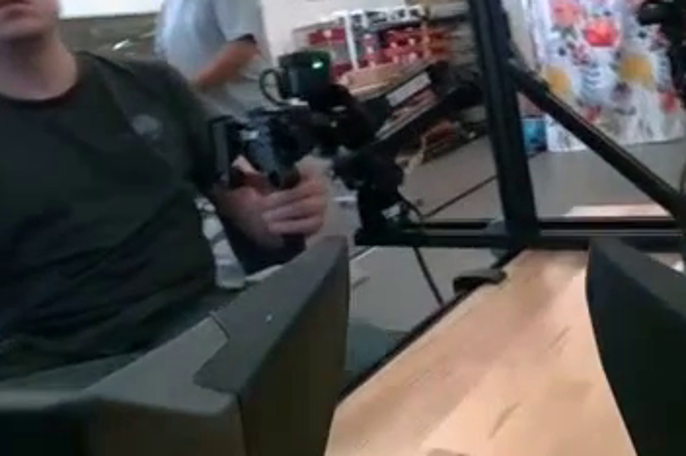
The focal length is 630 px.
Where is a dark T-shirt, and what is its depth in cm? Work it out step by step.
Location: (24, 197)
Endpoints: (12, 99), (60, 366)
Size in pixels = sqrt((60 - 12)^2 + (366 - 99)^2) = 271 px
Actual size ≈ 37.2 cm
Distance = focal length * actual size / size in pixels = 630 * 37.2 / 271 = 86.5 cm
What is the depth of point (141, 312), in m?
0.92
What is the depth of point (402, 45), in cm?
505.2
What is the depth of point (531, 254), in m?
0.78
